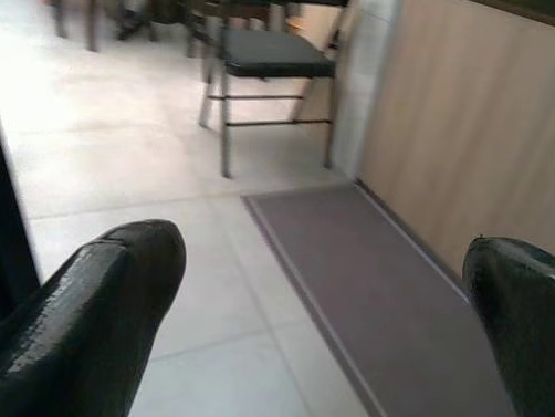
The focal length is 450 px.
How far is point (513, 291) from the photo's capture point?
8.2 cm

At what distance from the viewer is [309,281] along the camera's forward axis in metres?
1.228

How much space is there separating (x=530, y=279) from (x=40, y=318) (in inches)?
3.10

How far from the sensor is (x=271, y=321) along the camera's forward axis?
43.57 inches

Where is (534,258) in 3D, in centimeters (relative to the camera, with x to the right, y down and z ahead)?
(4.7, 0.9, 8.0)

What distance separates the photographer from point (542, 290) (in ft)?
0.242

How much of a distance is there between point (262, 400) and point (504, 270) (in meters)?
0.943

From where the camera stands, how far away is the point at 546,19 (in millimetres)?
949

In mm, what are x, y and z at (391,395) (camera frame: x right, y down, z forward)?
(252, 412, 973)

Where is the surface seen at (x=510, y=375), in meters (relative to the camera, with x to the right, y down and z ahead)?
(0.045, 0.032, 0.084)

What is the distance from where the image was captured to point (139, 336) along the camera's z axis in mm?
82

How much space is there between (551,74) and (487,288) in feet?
3.569

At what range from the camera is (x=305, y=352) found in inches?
41.03

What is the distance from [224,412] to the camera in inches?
35.92

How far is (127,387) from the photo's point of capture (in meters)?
0.079
